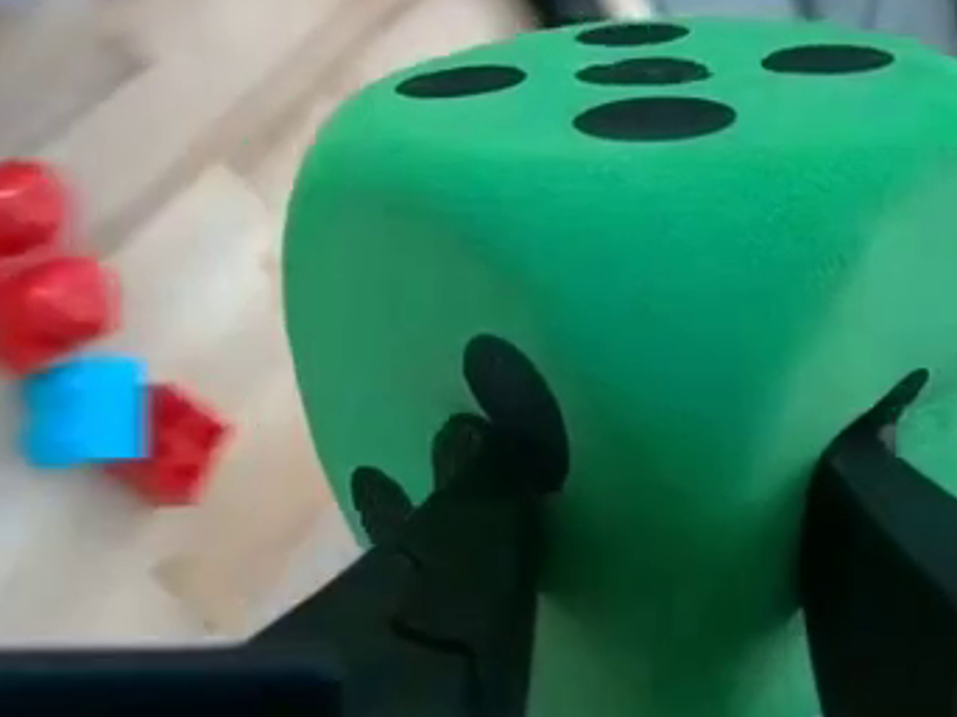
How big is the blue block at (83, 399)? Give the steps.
Actual size: about 3.2 cm
Opposite edges: (82, 358), (87, 461)
Size in pixels = sqrt((87 - 82)^2 + (461 - 358)^2) = 103 px
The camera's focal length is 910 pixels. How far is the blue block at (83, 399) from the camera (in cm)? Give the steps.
Distance from the camera = focal length * actual size / size in pixels = 910 * 3.2 / 103 = 28.3 cm
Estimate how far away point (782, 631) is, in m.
0.093
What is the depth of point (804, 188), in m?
0.085
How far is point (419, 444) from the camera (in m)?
0.105
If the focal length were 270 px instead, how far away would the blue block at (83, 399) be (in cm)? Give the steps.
Distance from the camera = focal length * actual size / size in pixels = 270 * 3.2 / 103 = 8.4 cm
